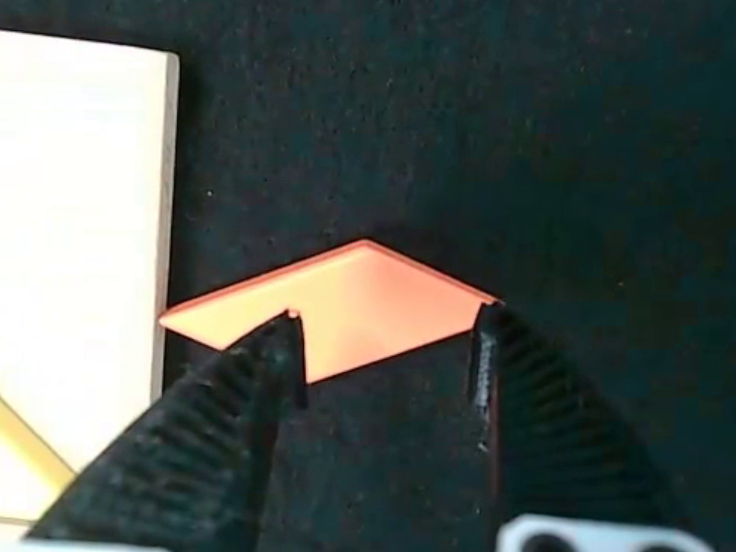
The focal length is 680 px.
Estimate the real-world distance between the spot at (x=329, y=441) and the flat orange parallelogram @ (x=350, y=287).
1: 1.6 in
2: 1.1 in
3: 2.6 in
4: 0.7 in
1: 1.6 in
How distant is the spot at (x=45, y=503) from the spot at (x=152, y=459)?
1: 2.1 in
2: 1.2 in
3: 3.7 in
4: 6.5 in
3: 3.7 in
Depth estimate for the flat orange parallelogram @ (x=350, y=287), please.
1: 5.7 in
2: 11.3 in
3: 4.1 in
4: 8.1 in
1: 5.7 in
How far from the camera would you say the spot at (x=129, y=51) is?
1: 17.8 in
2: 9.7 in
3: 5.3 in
3: 5.3 in
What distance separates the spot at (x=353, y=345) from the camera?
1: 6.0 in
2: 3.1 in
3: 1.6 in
1: 6.0 in
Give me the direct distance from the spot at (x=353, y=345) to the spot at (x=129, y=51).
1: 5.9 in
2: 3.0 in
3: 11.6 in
2: 3.0 in
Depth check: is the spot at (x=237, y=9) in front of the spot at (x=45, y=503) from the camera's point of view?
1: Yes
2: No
1: Yes
